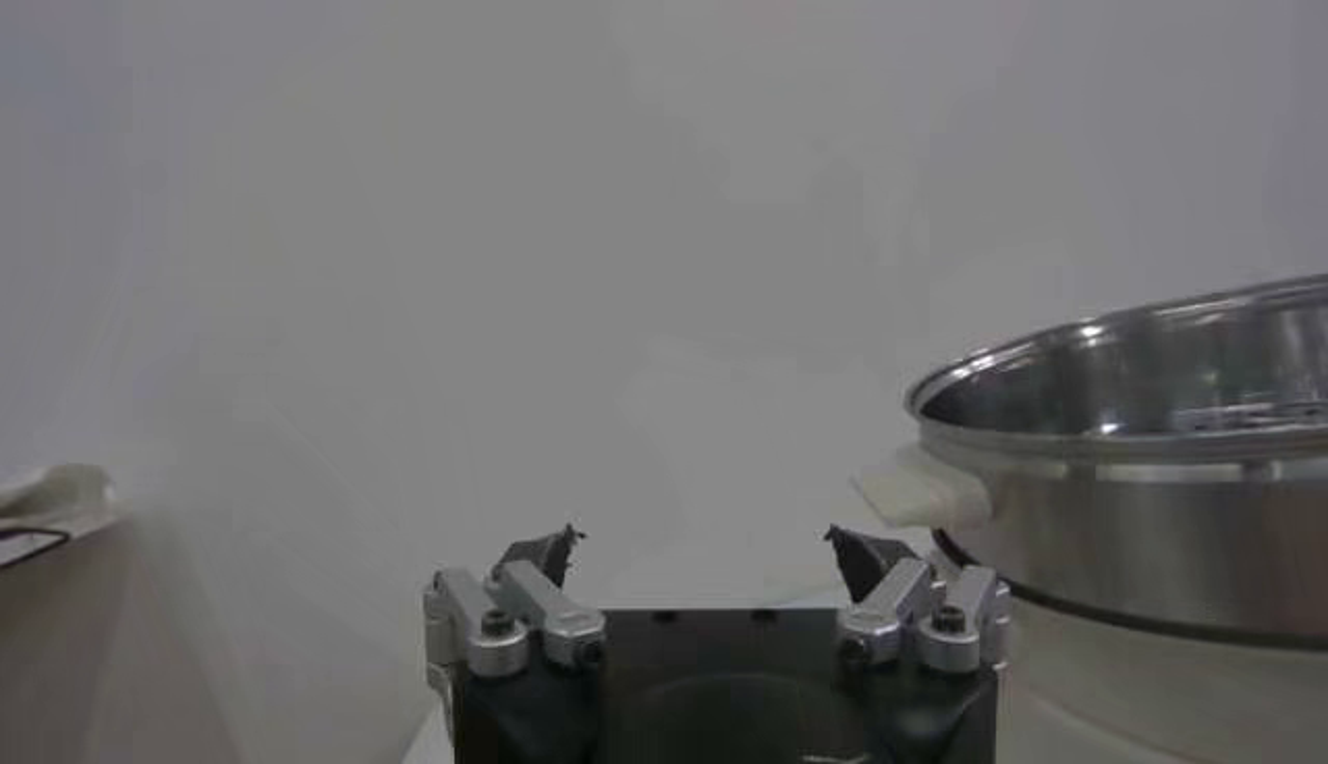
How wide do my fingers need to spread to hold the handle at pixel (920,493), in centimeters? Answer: 6.3 cm.
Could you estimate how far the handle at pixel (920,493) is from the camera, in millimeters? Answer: 317 mm.
